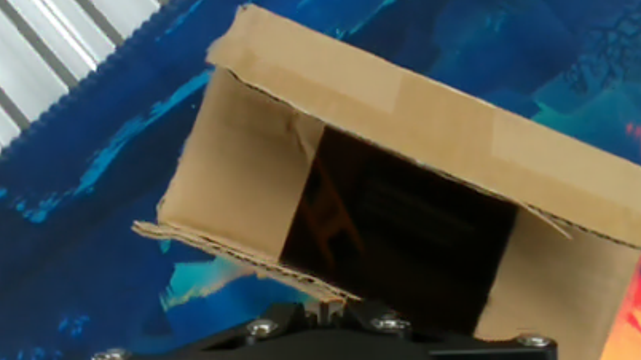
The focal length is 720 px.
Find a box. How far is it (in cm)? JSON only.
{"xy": [393, 193], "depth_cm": 43.8}
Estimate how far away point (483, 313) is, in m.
0.320
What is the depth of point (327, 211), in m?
0.439
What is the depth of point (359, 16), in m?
0.472
